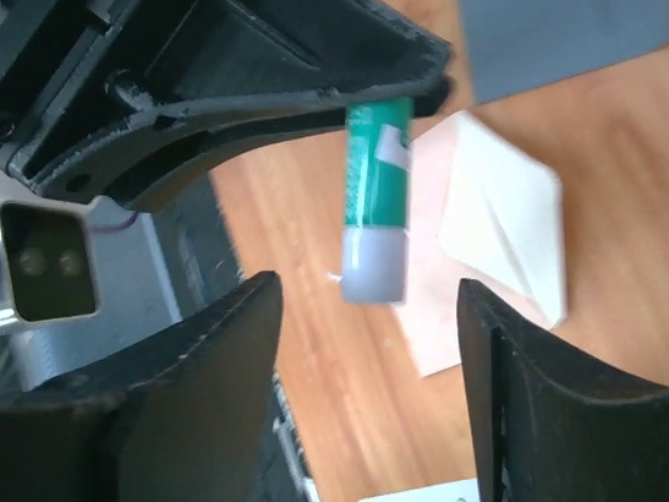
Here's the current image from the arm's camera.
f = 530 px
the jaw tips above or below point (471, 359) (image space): above
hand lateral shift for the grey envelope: right: 11.0 centimetres
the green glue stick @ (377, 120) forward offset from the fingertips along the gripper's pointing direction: 3.8 centimetres
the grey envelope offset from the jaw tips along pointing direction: 22.3 centimetres
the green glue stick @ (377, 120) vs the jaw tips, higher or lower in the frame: higher
